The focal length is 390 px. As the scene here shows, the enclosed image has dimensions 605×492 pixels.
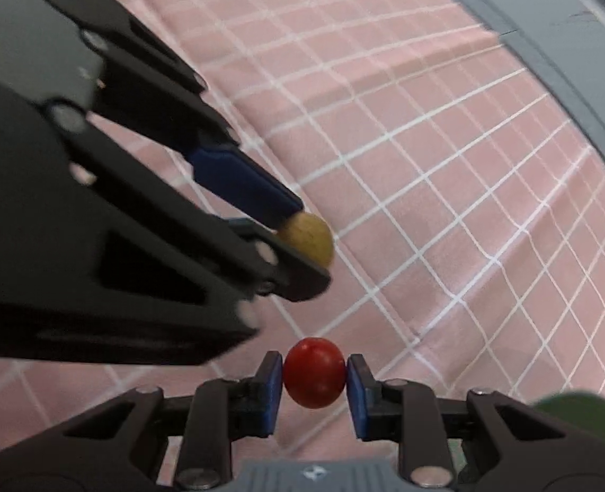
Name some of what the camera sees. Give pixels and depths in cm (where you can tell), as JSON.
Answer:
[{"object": "small red fruit", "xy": [314, 372], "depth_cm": 14.5}, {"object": "kiwi", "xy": [309, 241]}]

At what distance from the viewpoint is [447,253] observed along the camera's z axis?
0.245 m

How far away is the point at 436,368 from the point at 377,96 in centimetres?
19.7

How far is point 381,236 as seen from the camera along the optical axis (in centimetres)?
23.7

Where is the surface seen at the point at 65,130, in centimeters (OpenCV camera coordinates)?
(-4.6, -2.3, 6.5)

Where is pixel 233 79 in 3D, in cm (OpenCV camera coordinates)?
(-4.8, -11.5, 25.6)

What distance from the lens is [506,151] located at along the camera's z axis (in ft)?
0.986

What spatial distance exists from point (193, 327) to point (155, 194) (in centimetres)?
2.9

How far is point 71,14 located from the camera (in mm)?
79

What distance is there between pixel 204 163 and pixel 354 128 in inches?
6.46

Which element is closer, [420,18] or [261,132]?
[261,132]

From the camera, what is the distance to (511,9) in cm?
117.6

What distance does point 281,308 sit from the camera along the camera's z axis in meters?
0.206

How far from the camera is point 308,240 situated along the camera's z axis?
0.144 m

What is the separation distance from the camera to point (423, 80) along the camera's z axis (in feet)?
1.000

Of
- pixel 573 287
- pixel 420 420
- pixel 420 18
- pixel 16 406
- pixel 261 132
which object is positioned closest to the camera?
pixel 420 420

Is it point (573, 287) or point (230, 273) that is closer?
point (230, 273)

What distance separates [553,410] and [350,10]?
35.1cm
